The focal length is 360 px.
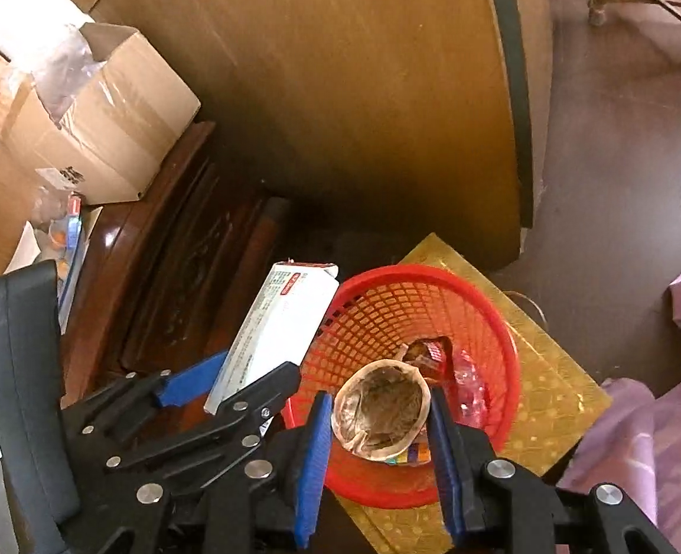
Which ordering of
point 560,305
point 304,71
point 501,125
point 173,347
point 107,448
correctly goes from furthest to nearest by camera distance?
point 560,305 > point 173,347 > point 304,71 > point 501,125 > point 107,448

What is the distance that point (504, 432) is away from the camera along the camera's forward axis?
229mm

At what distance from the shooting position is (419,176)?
532mm

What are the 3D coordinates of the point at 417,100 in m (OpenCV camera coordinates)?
(0.087, -0.213, 0.391)

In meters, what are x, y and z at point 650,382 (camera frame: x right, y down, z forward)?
(0.515, 0.167, 0.421)

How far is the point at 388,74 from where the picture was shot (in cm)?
36.9

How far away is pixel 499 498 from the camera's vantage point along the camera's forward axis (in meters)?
0.063

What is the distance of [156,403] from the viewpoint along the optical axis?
0.172 meters

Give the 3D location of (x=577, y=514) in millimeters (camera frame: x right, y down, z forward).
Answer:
(51, 52, 54)

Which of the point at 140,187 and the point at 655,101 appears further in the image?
the point at 655,101

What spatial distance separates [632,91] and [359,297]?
3.220ft

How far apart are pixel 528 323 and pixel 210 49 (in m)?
0.567

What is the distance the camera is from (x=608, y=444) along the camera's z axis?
335 mm

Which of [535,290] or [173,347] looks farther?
[535,290]

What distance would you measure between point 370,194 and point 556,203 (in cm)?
38.8

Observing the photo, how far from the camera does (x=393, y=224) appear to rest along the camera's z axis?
708mm

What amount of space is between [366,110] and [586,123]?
63.5 cm

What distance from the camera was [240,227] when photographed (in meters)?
0.576

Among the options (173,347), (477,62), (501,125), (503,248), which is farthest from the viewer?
(503,248)

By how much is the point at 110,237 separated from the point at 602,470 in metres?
0.699

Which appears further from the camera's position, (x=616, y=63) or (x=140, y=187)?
(x=616, y=63)

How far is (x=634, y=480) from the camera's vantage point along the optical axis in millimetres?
174

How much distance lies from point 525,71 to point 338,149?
0.311 metres
